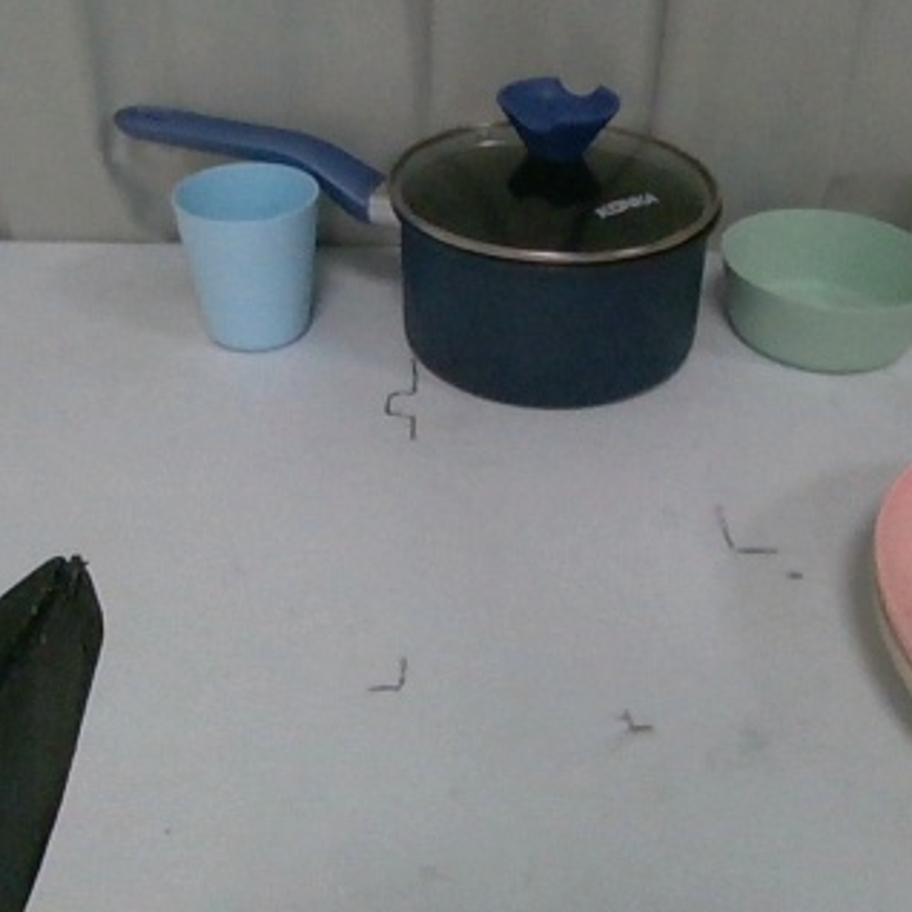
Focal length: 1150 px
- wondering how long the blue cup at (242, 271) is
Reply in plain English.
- Based on the photo, the length of the blue cup at (242, 271) is estimated at 10.2 centimeters.
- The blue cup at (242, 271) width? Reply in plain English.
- The blue cup at (242, 271) measures 6.5 centimeters across.
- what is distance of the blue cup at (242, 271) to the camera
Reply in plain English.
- The camera is separated from the blue cup at (242, 271) by 58.9 centimeters.
